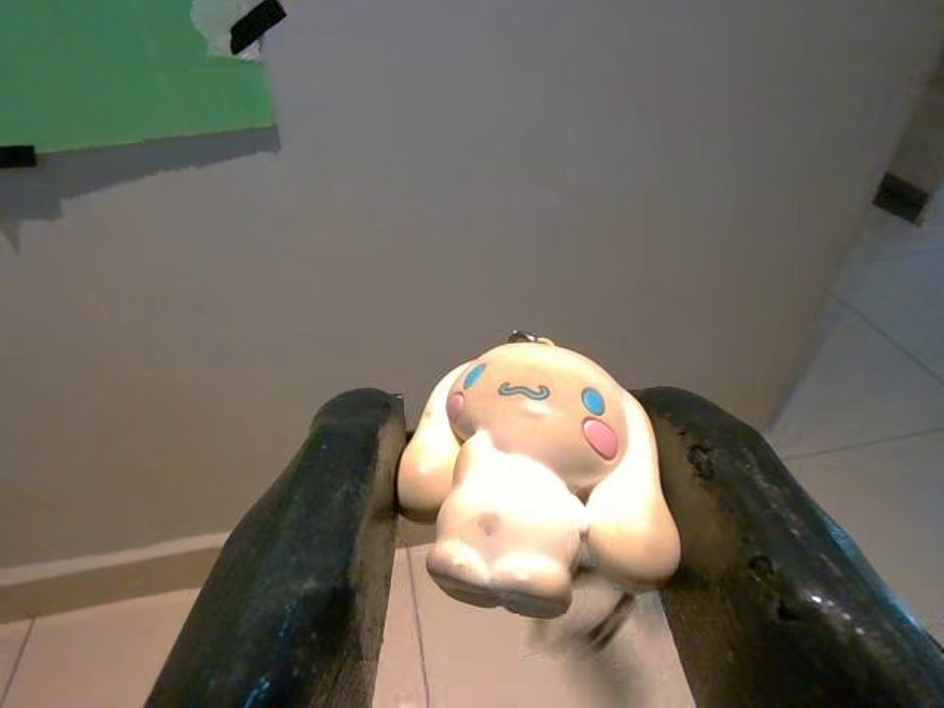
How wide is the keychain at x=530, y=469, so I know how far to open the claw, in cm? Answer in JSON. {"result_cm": 4}
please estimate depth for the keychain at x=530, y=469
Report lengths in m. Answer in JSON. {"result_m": 0.08}
